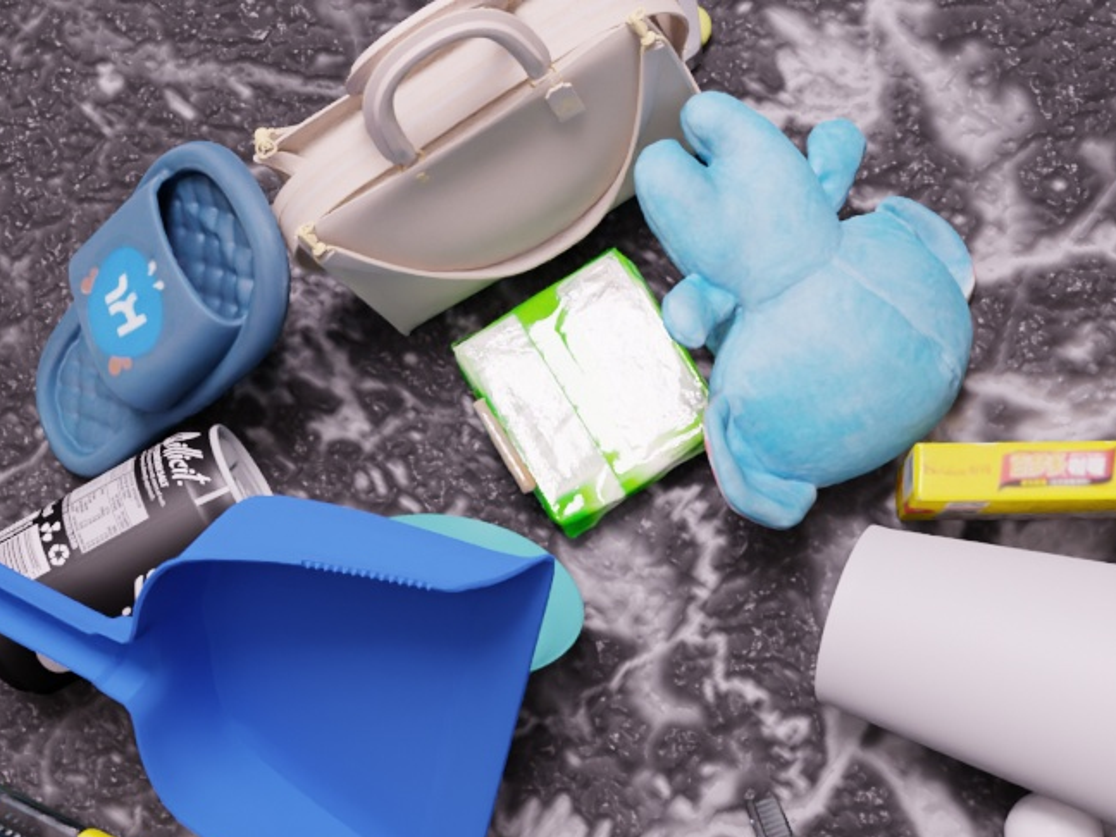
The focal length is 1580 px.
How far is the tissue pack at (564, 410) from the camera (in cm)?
74.3
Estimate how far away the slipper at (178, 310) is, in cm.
72.4
